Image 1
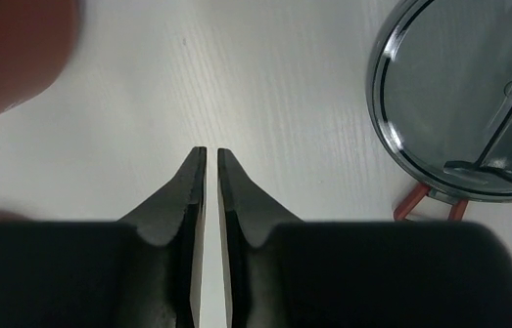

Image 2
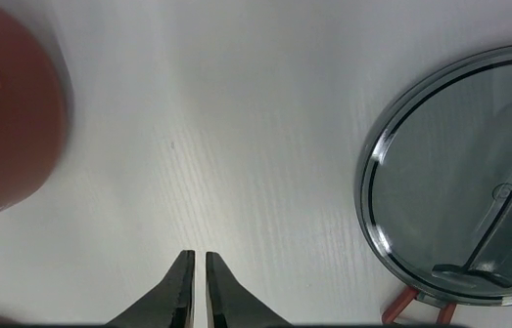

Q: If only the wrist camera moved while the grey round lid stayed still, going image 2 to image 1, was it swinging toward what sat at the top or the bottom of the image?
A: the bottom
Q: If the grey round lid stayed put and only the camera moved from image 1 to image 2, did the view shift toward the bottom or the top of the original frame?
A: the top
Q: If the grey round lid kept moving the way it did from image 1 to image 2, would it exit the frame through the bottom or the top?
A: the bottom
